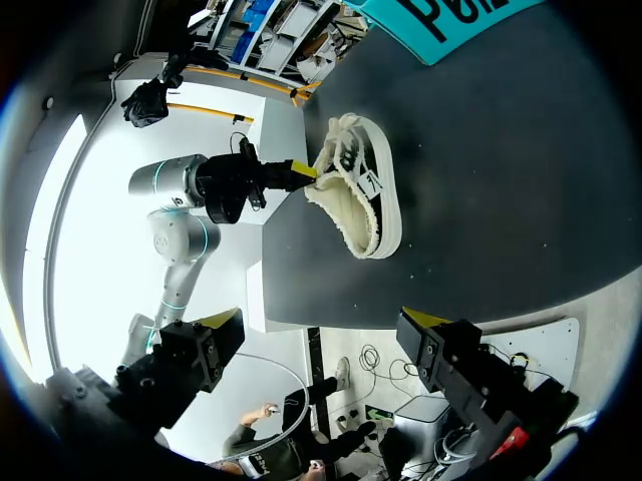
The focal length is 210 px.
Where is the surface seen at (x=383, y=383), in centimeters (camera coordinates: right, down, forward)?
(39.2, 92.2, 107.4)

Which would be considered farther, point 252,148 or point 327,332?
point 327,332

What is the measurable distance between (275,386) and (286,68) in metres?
3.384

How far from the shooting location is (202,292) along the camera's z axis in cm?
135.0

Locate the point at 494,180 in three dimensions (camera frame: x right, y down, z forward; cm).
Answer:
(18.9, -6.4, 16.9)

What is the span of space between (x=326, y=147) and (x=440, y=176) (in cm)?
17.6

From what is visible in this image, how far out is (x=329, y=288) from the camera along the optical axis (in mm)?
413

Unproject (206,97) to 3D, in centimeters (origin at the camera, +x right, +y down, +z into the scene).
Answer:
(-116.7, -141.9, 153.6)

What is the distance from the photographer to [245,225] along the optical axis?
5.435ft

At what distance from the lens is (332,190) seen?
0.316m

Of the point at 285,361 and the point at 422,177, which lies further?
the point at 285,361

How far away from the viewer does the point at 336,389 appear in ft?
4.103

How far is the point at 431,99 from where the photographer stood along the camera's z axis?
234 mm

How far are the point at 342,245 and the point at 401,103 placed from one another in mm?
279

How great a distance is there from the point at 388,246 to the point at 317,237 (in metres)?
0.216

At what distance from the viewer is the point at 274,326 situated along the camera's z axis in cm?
117.3

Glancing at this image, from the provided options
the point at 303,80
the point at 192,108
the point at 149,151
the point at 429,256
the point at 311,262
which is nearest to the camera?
the point at 429,256

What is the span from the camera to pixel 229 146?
170.1cm

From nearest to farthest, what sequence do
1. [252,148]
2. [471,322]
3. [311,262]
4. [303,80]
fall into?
[471,322], [252,148], [311,262], [303,80]

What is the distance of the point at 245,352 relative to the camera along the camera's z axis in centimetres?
140.0

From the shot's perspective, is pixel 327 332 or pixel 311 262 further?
pixel 327 332

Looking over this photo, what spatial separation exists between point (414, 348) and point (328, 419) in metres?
2.170

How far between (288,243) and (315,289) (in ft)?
0.626
